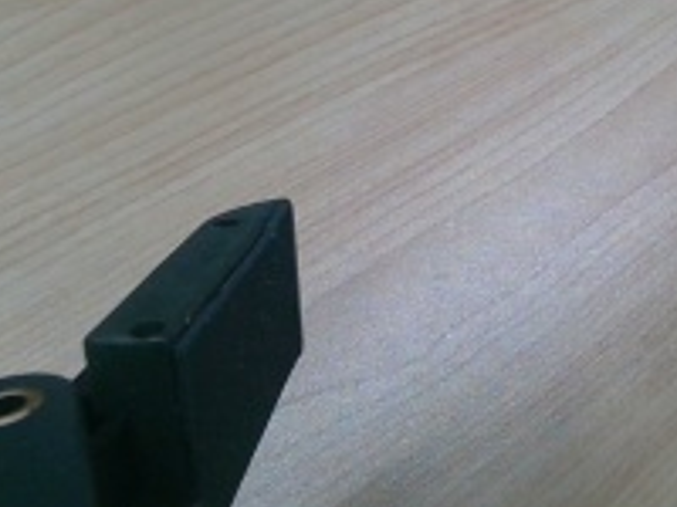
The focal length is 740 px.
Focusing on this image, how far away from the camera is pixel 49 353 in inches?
5.77

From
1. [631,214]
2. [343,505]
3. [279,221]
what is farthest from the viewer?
[631,214]

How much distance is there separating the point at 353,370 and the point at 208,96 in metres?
0.08

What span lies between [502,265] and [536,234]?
1.1cm

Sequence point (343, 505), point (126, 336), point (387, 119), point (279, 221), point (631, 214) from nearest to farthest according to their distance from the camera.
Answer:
point (126, 336) → point (279, 221) → point (343, 505) → point (631, 214) → point (387, 119)

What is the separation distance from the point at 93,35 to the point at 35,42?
1.4 centimetres

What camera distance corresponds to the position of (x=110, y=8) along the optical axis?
0.20 meters

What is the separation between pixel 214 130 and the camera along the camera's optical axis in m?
0.18

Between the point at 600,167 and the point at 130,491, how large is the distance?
123 mm

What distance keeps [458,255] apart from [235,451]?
3.13 inches

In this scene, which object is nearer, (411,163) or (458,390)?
(458,390)

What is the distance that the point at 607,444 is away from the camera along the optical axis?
0.12 metres

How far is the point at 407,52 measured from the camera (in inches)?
7.37

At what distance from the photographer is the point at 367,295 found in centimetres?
14.7

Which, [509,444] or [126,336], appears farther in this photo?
[509,444]

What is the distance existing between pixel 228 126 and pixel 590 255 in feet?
0.29

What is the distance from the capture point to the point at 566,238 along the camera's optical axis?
0.15 m

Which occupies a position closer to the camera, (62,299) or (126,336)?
(126,336)

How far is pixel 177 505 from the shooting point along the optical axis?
74 millimetres

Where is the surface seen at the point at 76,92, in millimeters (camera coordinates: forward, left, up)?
(187, 61, 39)

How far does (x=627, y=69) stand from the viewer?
177 mm

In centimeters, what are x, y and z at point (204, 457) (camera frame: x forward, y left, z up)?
(7.5, 1.2, -1.9)

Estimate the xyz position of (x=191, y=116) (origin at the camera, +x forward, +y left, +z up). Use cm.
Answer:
(18.0, 3.4, 3.2)
